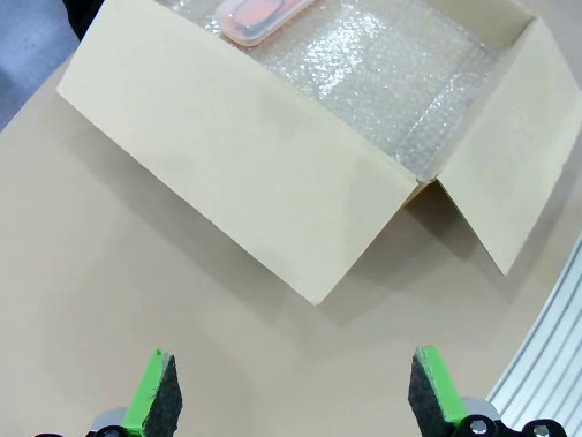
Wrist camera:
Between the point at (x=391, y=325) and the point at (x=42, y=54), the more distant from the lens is the point at (x=42, y=54).
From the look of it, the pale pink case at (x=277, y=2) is four hundred fifteen millimetres from the camera.
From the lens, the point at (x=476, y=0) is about three hundred ninety-one millimetres away.
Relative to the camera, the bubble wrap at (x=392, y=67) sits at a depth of four hundred twenty-five millimetres.
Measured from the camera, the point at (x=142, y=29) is three hundred forty-one millimetres away.
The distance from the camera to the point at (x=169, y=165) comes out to three hundred forty-six millimetres.
